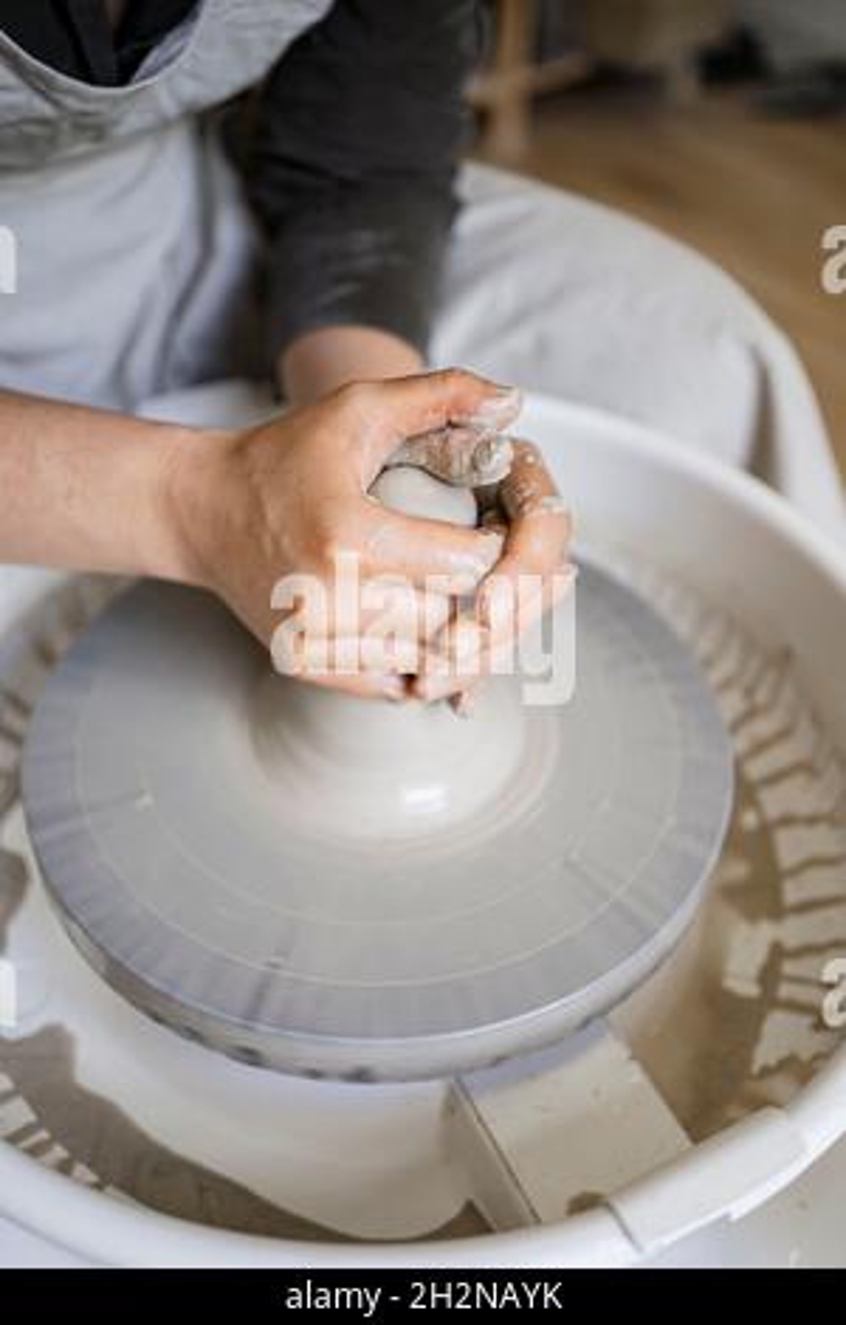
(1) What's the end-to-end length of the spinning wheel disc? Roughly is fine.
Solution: 29cm
